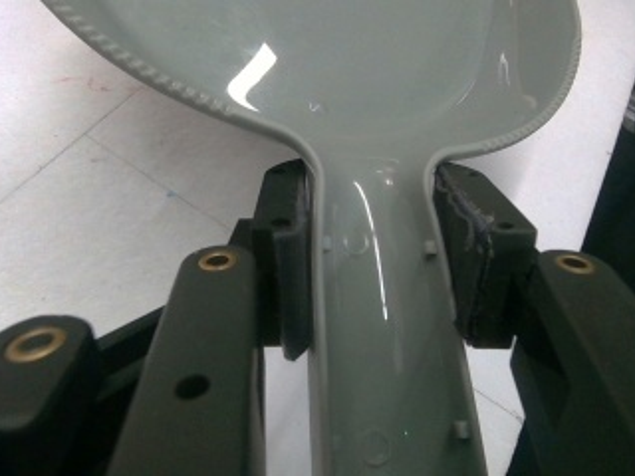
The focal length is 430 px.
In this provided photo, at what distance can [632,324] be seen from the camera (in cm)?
5.9

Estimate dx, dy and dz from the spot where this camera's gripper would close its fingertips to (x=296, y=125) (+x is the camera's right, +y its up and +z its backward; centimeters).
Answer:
(-1.7, 2.7, -1.6)

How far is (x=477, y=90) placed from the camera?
14.7cm

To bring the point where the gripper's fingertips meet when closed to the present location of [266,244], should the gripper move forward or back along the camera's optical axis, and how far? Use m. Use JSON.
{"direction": "back", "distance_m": 0.028}

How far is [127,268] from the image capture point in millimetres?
150

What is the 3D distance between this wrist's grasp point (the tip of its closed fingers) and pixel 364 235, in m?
0.012

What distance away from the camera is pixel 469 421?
0.253 ft

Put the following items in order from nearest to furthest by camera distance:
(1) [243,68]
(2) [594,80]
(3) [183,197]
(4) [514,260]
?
(4) [514,260] → (1) [243,68] → (3) [183,197] → (2) [594,80]

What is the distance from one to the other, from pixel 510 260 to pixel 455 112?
0.079 meters

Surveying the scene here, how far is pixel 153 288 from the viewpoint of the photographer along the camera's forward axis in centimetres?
14.9

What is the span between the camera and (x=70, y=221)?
0.507 ft

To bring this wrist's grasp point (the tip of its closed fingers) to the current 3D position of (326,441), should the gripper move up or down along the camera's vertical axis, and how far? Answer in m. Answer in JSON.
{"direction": "down", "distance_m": 0.040}

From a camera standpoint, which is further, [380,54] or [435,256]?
[380,54]

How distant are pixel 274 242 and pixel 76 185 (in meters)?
0.116

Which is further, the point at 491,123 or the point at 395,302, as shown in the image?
the point at 491,123

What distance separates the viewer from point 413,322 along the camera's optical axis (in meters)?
0.087

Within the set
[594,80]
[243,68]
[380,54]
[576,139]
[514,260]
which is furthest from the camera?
[594,80]

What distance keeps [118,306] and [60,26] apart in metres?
0.129

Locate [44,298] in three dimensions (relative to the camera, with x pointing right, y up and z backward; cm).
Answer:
(-8.7, -1.9, -14.3)

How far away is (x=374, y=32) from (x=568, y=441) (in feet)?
0.441

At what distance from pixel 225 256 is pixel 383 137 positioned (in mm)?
65

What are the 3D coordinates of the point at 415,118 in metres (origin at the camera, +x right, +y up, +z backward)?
(0.031, 0.038, -0.136)

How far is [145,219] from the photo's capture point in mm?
159

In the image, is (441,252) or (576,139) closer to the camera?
(441,252)

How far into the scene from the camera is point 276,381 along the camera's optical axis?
0.142 metres

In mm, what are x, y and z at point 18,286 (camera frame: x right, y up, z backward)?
(-95, -16, -143)

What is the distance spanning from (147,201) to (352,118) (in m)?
0.083
